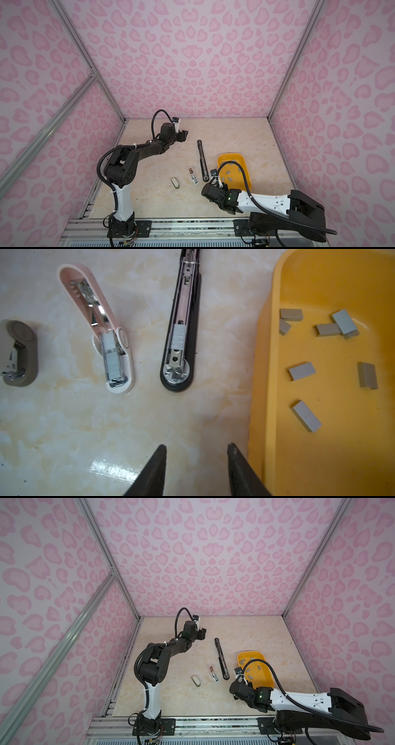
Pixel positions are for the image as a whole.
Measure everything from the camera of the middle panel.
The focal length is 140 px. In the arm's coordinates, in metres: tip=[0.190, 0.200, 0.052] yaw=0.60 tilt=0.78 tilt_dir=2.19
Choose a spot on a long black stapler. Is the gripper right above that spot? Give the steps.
Long black stapler: at (183, 302)
Going straight down, the gripper lands at: (196, 441)
Offset right in the image ≈ -0.012 m
Offset up in the image ≈ 0.132 m
Image right, in the arm's axes = (cos(yaw), sin(yaw)) = (cos(0.60), sin(0.60)) = (0.825, 0.565)
Image up, in the arm's axes = (-sin(yaw), cos(yaw)) = (-0.565, 0.825)
Move = offset right × image right + offset up × image up = -0.012 × (0.825, 0.565) + 0.132 × (-0.565, 0.825) = (-0.084, 0.102) m
New position = tip + move = (0.190, 0.200) + (-0.084, 0.102) = (0.106, 0.302) m
Distance to move = √((-0.084)² + 0.102²) = 0.132 m
Lined up (within 0.02 m)? 0.132 ≥ 0.02, so no
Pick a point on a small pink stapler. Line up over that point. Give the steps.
Small pink stapler: at (102, 319)
Going straight down, the gripper lands at: (196, 441)
Offset right in the image ≈ -0.092 m
Offset up in the image ≈ 0.109 m
Image right, in the arm's axes = (cos(yaw), sin(yaw)) = (cos(0.60), sin(0.60)) = (0.825, 0.565)
Image up, in the arm's axes = (-sin(yaw), cos(yaw)) = (-0.565, 0.825)
Move = offset right × image right + offset up × image up = -0.092 × (0.825, 0.565) + 0.109 × (-0.565, 0.825) = (-0.137, 0.038) m
New position = tip + move = (0.190, 0.200) + (-0.137, 0.038) = (0.053, 0.238) m
Distance to move = √((-0.137)² + 0.038²) = 0.142 m
Lined up before moving (within 0.02 m)? 0.142 ≥ 0.02, so no
